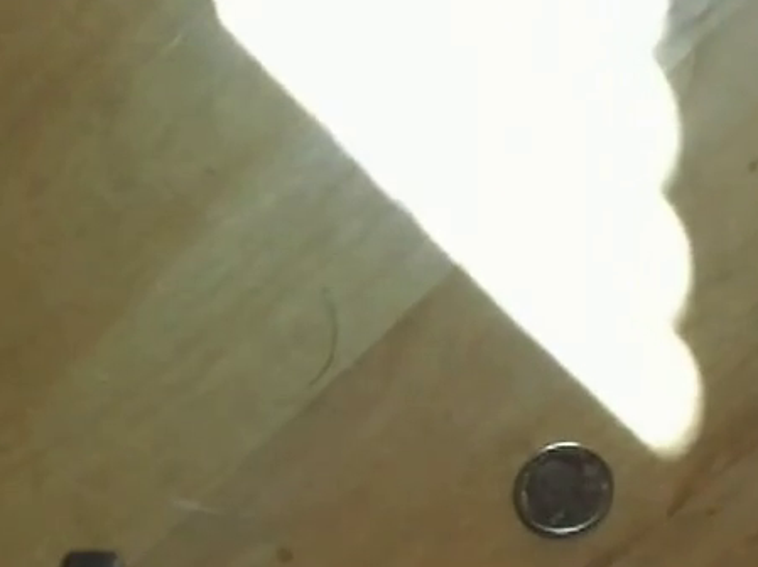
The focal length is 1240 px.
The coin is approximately 2.5 cm in width.
